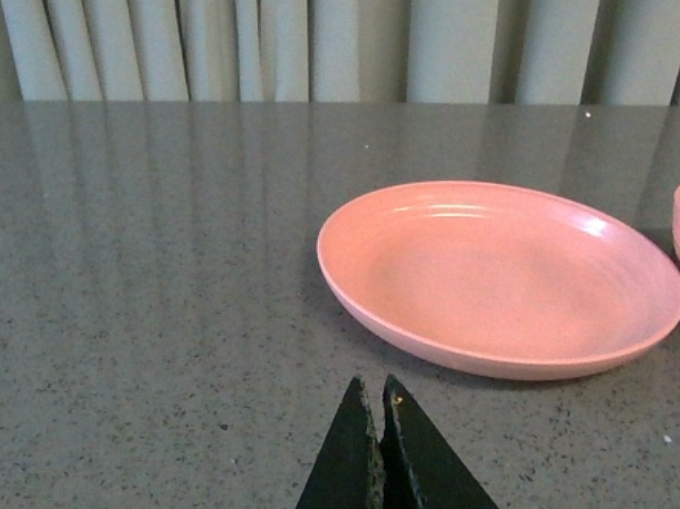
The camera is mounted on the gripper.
Which sits further from the lens, the spot at pixel [436, 37] or the spot at pixel [152, 354]?
(A) the spot at pixel [152, 354]
(B) the spot at pixel [436, 37]
B

How far off is the spot at pixel [160, 456] from whoever took this picture?
(A) 0.124 meters
(B) 0.241 meters
B

Give the depth of the spot at pixel [292, 120] relative to the camera.
(A) 0.312 meters
(B) 0.656 meters
(C) 1.376 meters
B

distance from camera to the spot at pixel [63, 292]?
(A) 0.191 meters
(B) 0.345 meters
B

Between the spot at pixel [436, 37] and the spot at pixel [160, 456], what's the distance?
(A) 0.878 meters
(B) 0.582 meters
B

